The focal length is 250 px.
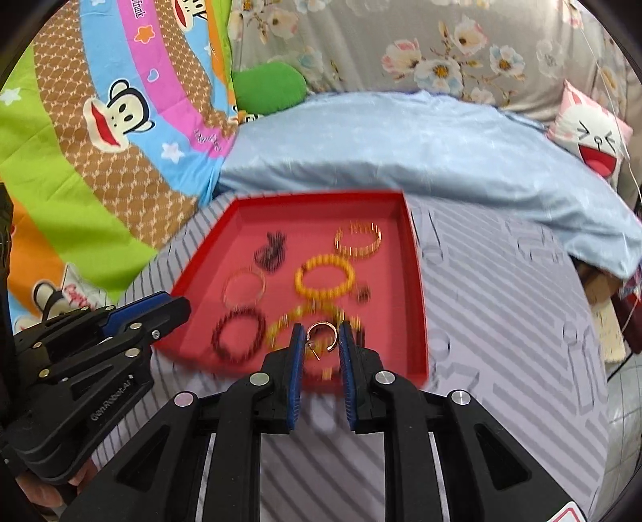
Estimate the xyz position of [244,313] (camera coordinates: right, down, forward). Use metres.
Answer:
(-0.084, 0.046, 0.255)

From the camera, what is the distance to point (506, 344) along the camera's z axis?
0.184 metres

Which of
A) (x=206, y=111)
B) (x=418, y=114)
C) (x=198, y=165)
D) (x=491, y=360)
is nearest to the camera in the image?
(x=491, y=360)

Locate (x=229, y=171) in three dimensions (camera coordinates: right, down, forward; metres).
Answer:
(-0.204, -0.218, 0.493)

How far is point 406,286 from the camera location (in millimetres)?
247

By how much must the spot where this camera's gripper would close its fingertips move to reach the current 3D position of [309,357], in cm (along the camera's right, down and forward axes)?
(-1.2, 4.1, 8.1)

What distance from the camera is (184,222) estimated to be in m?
0.435

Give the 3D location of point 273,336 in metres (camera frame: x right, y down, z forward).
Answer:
(-0.047, 0.062, 0.227)

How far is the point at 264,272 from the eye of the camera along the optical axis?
0.295m

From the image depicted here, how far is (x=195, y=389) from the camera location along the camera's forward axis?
200 millimetres

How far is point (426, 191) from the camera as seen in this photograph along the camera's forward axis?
1.283ft

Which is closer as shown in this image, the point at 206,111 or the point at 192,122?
the point at 192,122

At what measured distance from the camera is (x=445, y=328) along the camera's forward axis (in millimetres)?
211

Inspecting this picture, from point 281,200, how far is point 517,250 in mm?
337

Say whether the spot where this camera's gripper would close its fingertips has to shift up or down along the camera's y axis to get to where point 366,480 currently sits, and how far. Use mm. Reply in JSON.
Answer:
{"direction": "down", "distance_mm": 119}

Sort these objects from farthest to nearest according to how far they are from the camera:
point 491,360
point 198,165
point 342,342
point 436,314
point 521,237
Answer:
point 198,165
point 521,237
point 436,314
point 491,360
point 342,342

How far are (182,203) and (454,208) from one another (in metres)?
0.512

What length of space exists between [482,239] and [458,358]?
18.1 cm

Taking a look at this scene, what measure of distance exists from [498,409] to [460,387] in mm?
44

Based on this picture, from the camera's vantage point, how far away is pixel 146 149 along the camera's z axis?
1.281 ft

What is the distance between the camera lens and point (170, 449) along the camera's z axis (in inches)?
1.70

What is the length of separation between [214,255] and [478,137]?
669mm

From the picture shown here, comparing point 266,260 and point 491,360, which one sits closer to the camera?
point 491,360

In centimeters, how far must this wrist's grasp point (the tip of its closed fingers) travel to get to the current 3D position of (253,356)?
11.8

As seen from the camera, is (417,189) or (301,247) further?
(417,189)

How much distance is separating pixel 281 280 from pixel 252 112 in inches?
35.54

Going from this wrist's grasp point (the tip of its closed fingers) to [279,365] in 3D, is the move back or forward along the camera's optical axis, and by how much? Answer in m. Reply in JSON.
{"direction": "back", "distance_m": 0.040}
